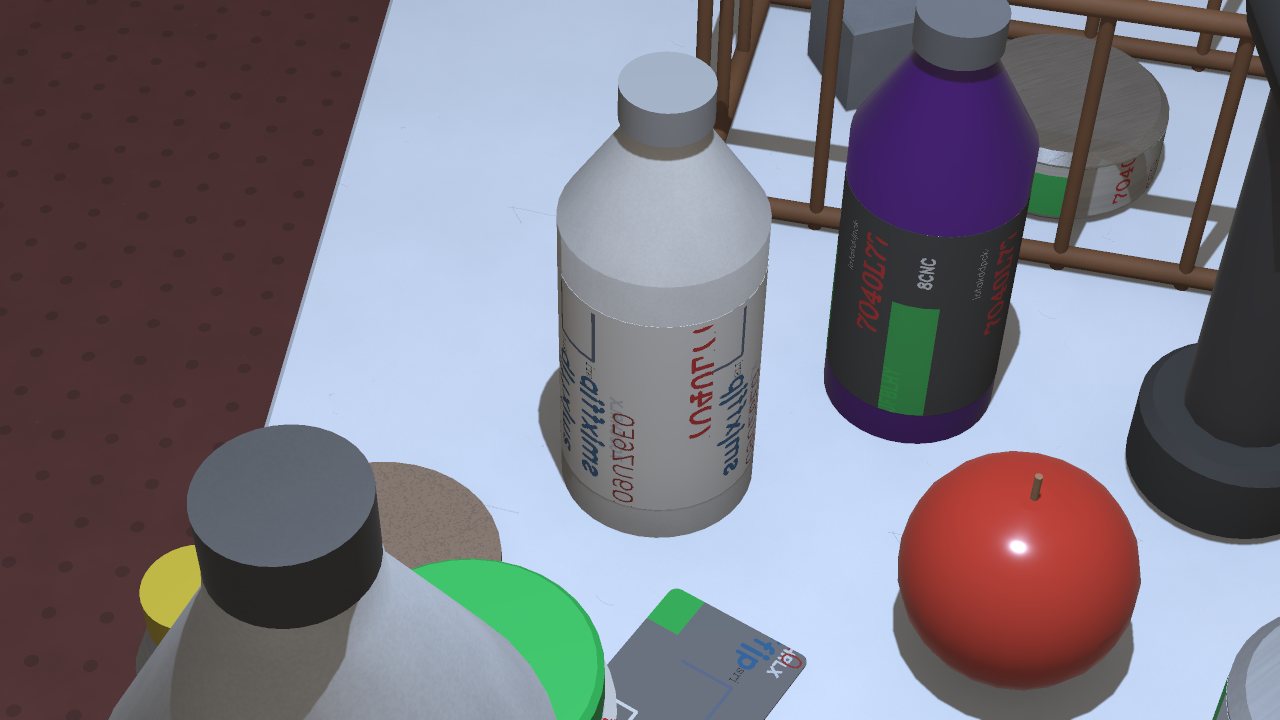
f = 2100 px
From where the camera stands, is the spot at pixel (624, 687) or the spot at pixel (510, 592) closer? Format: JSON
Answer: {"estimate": "spot at pixel (510, 592)"}
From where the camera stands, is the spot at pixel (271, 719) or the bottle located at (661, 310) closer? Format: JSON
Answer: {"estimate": "spot at pixel (271, 719)"}
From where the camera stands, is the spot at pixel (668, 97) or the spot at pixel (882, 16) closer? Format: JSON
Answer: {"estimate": "spot at pixel (668, 97)"}
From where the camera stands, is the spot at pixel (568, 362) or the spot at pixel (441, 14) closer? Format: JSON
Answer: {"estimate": "spot at pixel (568, 362)"}
